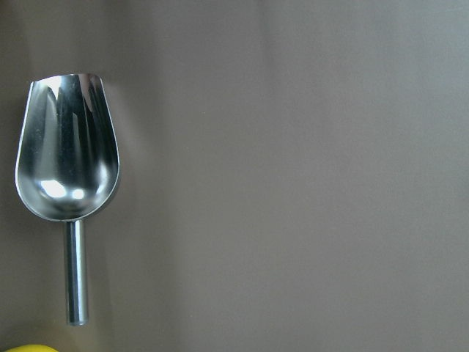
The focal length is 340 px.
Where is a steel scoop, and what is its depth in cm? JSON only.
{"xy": [68, 147], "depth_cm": 32.6}
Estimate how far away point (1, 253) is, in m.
0.357
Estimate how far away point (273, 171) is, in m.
0.351
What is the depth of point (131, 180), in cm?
35.2
